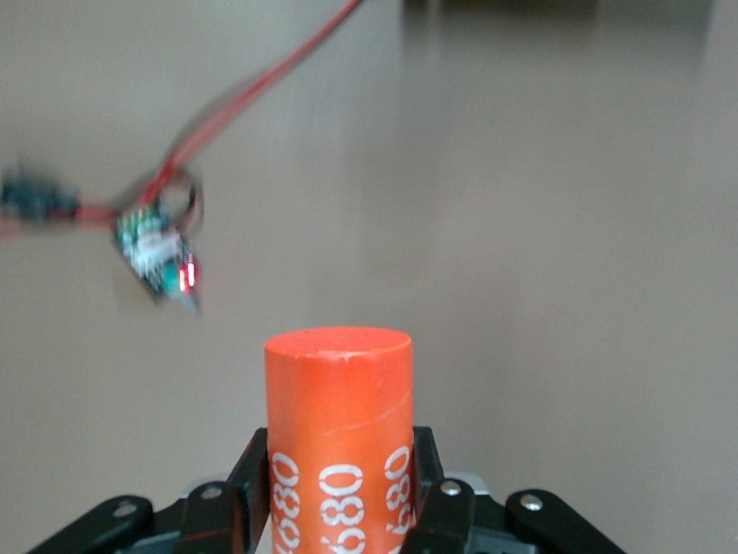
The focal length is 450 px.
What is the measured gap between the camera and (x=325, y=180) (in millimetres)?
279

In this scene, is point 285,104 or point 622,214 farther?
point 622,214

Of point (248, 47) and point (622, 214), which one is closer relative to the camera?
point (248, 47)

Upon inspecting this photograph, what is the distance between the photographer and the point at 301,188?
279mm

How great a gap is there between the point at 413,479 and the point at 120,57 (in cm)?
27.9

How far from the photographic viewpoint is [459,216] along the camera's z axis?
287mm

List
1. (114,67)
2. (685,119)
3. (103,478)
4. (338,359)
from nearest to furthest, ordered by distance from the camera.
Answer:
(338,359) < (114,67) < (685,119) < (103,478)

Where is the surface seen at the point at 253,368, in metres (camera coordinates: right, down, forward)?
(-0.080, 0.058, 0.299)

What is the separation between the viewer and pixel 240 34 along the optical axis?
0.260 m

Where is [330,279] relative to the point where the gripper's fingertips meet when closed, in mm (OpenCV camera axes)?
(-17, -64, 126)

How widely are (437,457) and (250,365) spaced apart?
19.2 centimetres

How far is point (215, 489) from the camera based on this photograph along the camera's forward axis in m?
0.115

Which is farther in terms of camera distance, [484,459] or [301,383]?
[484,459]

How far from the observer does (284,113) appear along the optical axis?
27.0cm

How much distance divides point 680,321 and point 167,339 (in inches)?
13.72

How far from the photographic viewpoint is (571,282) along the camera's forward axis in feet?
0.978

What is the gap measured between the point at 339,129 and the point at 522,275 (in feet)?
0.494

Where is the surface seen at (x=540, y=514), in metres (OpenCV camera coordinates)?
(0.039, 0.053, 0.102)

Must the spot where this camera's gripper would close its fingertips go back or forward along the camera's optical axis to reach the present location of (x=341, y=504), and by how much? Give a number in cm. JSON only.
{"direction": "back", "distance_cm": 4.4}

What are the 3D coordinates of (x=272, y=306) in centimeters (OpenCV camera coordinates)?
(-6.5, 1.6, 29.2)

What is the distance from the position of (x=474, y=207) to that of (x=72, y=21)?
0.855ft

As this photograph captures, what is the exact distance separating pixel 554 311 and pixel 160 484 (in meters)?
0.298

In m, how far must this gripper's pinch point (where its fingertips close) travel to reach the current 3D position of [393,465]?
0.043

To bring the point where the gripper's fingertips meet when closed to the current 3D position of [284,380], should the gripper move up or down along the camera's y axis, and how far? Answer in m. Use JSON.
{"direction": "up", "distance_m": 0.035}

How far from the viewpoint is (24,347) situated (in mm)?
289

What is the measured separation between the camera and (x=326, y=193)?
28.0 cm

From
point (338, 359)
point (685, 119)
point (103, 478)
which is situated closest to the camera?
point (338, 359)
